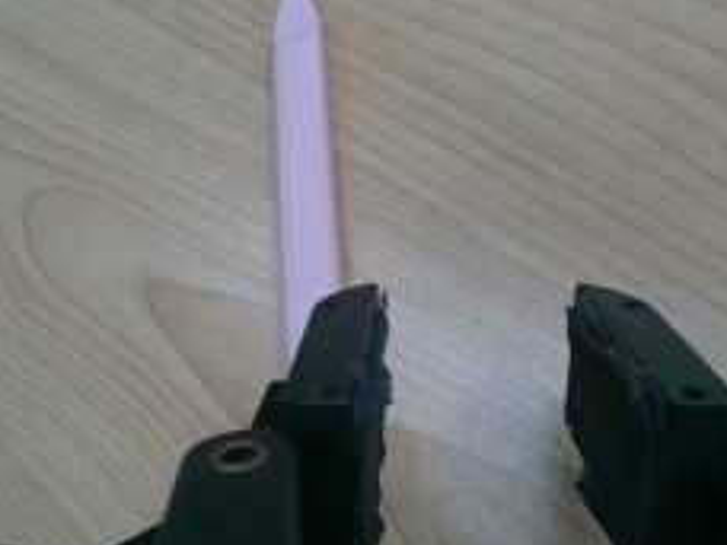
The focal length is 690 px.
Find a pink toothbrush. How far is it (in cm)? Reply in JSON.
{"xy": [310, 262], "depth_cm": 14.4}
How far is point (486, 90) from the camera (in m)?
0.162
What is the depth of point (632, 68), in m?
0.161
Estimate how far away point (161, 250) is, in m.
0.152
